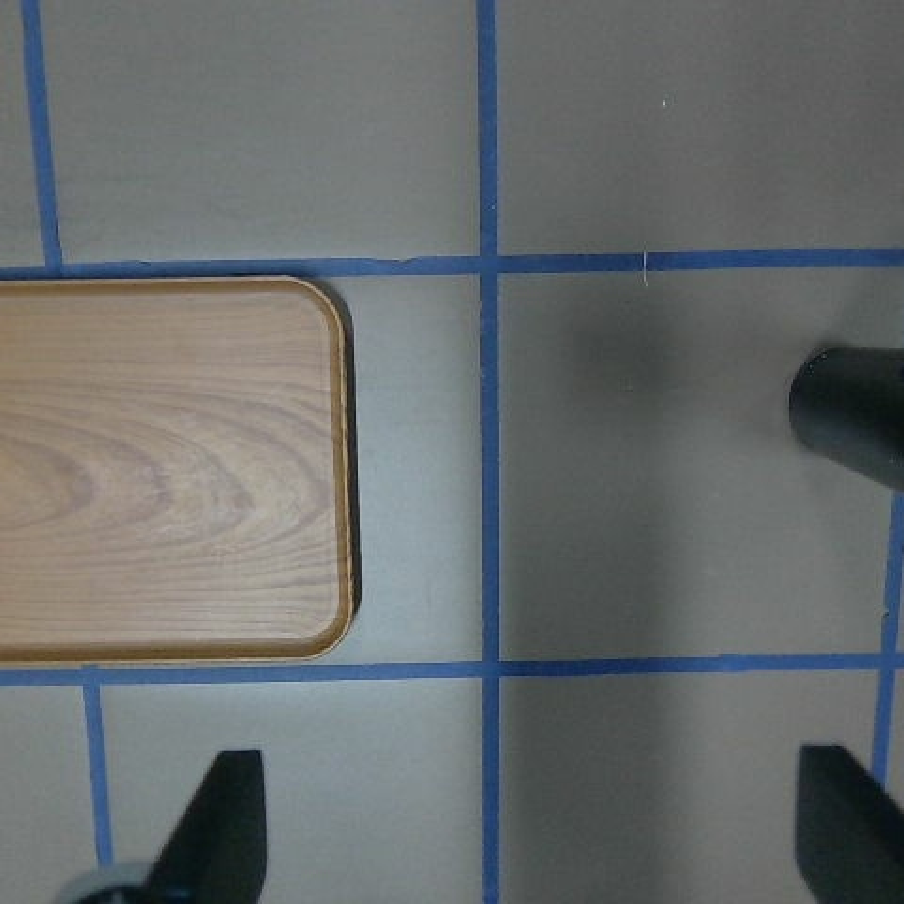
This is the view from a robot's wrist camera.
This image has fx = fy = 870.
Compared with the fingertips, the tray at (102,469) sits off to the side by 21.8 cm left.
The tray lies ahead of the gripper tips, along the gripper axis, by 34.8 cm.
